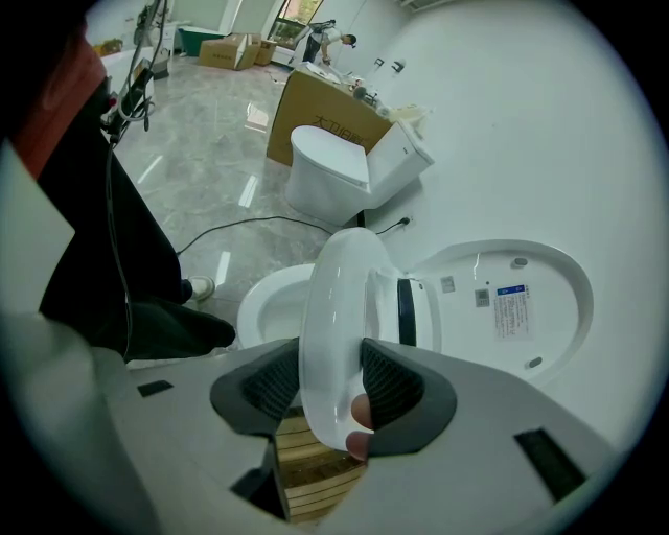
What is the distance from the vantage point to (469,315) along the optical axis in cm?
36.0

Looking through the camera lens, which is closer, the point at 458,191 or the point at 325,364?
the point at 325,364

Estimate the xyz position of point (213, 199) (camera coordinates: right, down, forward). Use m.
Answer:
(-0.685, -0.381, 0.732)

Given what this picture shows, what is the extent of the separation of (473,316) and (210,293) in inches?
39.23

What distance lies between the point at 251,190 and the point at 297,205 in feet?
1.016

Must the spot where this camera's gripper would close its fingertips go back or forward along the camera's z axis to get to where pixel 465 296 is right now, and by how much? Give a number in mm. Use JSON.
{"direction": "forward", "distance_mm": 276}

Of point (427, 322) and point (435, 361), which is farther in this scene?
point (427, 322)

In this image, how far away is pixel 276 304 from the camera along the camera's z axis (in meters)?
0.454

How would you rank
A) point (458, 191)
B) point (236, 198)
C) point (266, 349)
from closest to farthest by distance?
point (266, 349), point (458, 191), point (236, 198)

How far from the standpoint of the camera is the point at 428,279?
48.8 cm

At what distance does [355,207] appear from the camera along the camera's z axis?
90.3 centimetres

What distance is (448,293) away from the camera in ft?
1.387

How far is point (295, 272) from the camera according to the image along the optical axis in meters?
0.425

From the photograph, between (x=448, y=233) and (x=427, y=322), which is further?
(x=448, y=233)

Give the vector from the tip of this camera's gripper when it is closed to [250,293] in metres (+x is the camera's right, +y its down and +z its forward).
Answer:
(-0.199, 0.015, 0.253)

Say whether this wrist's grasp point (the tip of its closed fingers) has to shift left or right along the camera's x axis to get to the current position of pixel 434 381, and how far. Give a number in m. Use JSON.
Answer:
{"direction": "right", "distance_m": 0.051}

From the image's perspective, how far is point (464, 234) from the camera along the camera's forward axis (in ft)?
1.646

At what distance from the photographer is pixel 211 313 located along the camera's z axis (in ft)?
1.962

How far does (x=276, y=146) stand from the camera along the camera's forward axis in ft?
3.033

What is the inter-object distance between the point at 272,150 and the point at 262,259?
82.3 cm

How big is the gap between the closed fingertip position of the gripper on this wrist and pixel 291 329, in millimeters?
526

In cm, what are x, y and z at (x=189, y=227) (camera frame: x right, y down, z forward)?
(-74.3, -19.8, 63.3)

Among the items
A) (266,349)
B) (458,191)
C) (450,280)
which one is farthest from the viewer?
(458,191)

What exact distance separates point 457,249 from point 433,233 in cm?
27.8

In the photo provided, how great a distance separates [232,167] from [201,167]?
0.679ft

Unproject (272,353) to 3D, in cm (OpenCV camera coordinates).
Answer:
(-3.6, 5.2, 8.3)
